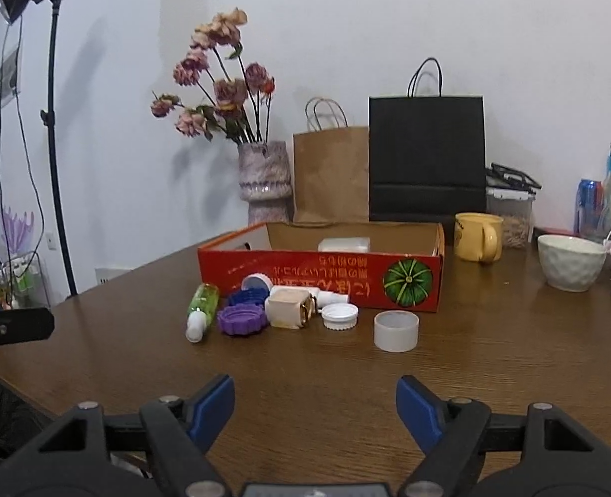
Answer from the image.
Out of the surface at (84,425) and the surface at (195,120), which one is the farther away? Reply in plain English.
Checking the surface at (84,425) against the surface at (195,120), the farther from the camera turns out to be the surface at (195,120).
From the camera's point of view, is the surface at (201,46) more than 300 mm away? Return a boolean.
true
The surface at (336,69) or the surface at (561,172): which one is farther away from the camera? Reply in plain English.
Between the surface at (336,69) and the surface at (561,172), the one lying at greater depth is the surface at (336,69).
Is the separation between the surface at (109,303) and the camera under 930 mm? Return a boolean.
true
